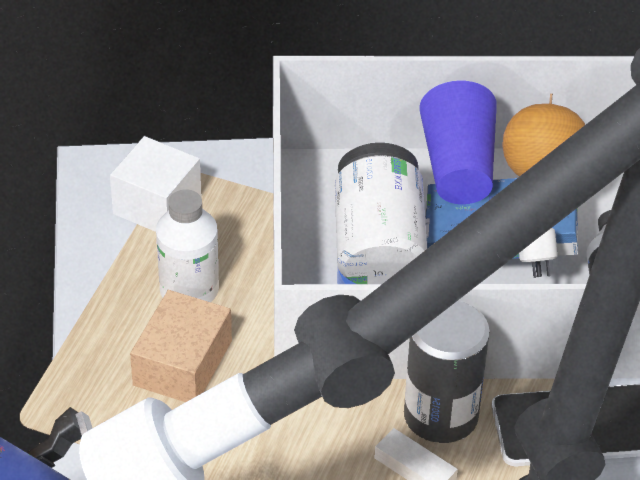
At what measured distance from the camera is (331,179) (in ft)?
6.24

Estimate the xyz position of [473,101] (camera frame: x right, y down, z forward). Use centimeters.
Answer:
(14.3, -12.9, 180.1)

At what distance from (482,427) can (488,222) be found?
44.0 centimetres

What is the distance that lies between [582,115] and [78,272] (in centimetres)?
51.6

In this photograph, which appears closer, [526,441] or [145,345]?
[526,441]

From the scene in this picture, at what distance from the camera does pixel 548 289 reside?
5.416 feet

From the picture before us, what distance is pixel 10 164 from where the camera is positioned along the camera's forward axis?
113.62 inches

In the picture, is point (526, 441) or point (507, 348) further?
point (507, 348)

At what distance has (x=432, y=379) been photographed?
162.2 centimetres

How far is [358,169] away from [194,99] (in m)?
1.27

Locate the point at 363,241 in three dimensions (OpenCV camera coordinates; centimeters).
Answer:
(3.8, 0.1, 170.6)

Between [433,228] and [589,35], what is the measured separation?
140.4cm

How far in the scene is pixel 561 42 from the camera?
3.10 meters

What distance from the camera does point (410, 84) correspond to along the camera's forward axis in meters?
1.87

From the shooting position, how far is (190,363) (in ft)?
5.52

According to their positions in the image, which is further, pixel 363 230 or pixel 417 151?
pixel 417 151

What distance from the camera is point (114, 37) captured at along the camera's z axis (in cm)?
308.8
